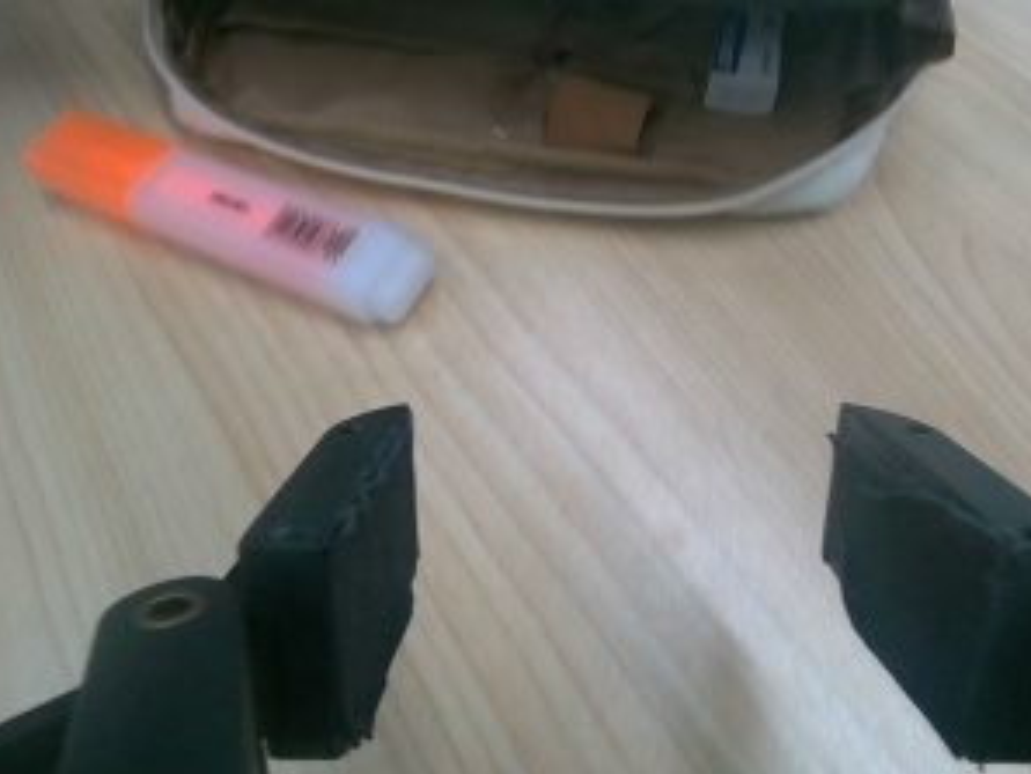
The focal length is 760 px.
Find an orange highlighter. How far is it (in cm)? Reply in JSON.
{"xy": [230, 216], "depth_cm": 19.0}
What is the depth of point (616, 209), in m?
0.192
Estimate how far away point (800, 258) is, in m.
0.189
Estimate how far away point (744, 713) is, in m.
0.141
